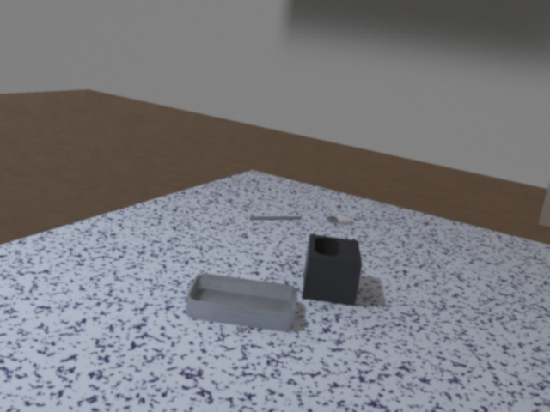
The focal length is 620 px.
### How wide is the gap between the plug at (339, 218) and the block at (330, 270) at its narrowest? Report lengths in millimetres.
roughly 171 mm

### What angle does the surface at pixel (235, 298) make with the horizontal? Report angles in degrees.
roughly 0°

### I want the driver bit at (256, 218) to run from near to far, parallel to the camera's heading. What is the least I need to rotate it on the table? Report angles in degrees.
roughly 66°

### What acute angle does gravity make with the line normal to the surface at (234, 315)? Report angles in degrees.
roughly 90°

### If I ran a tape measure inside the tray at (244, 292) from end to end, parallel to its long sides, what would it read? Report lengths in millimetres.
roughly 86 mm

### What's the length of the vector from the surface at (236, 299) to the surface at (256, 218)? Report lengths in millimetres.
roughly 229 mm

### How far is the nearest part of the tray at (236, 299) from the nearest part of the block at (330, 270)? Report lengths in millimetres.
roughly 15 mm

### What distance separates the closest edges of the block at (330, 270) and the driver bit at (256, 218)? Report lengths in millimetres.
roughly 156 mm

